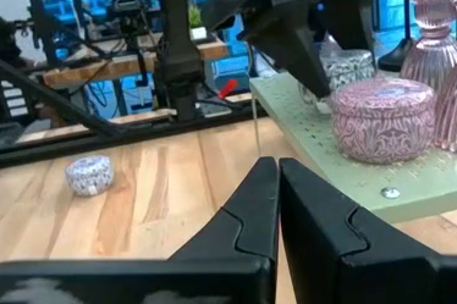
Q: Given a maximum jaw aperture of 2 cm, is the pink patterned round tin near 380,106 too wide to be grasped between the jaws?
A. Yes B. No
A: A
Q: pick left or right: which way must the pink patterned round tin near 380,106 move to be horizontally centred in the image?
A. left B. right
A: A
